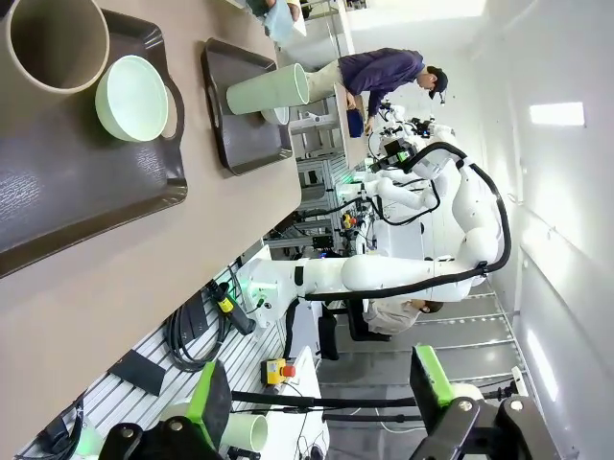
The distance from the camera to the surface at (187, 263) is 2 feet.
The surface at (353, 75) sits 7 feet from the camera.
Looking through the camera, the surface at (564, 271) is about 9 feet away.
